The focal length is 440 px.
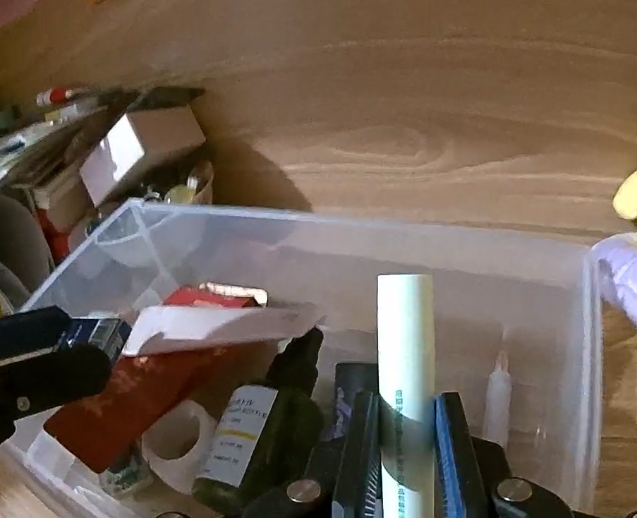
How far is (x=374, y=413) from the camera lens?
10.5 cm

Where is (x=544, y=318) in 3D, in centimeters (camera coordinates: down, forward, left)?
(2.6, 17.3, -10.0)

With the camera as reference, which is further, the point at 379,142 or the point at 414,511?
the point at 379,142

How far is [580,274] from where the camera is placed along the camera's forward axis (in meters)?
0.147

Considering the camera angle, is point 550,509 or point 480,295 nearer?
point 550,509

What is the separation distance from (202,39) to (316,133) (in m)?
0.112

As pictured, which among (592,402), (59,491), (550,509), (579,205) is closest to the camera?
(550,509)

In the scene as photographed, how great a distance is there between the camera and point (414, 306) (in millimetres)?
113

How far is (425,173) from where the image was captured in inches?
11.13

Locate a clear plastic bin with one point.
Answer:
(339,227)

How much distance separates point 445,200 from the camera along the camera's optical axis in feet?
0.948

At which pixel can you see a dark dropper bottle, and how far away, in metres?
(258, 432), 0.149 metres

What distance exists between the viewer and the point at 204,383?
0.197m

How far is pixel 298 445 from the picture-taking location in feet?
0.504

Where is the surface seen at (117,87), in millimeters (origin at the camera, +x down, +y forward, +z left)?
(-148, 328, 179)

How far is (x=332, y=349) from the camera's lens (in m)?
0.230

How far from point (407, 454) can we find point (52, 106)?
410 mm

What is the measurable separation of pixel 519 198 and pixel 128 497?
29.4cm

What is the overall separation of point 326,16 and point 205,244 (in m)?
0.155

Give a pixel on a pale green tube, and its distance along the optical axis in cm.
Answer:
[404,354], 11.1 cm
